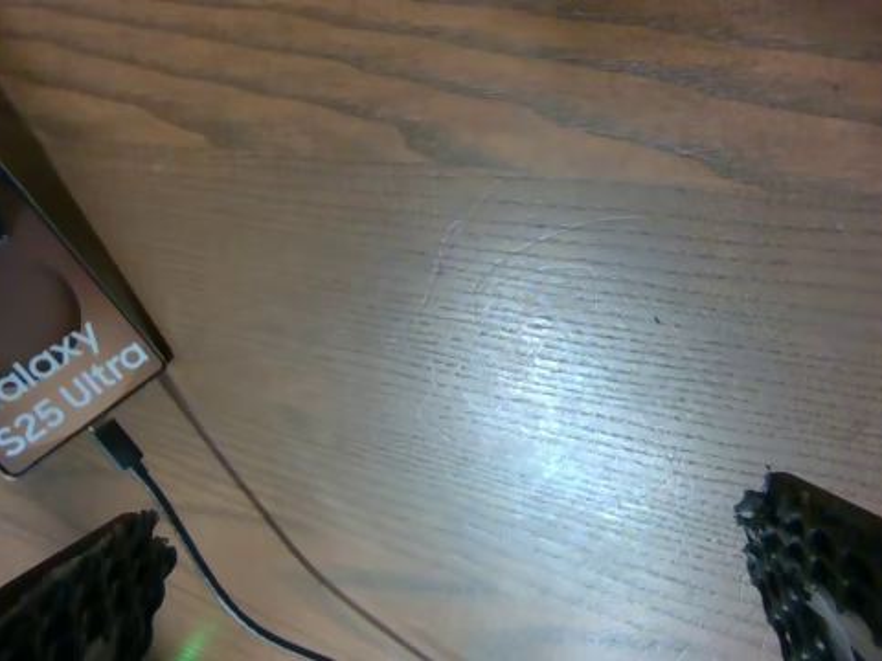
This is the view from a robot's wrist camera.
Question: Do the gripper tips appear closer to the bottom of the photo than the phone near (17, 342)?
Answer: Yes.

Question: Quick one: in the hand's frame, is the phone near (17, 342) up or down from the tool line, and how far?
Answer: Down by 1.5 inches.

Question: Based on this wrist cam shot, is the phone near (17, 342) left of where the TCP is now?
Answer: Yes.

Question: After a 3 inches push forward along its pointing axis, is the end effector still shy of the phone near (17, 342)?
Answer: Yes.

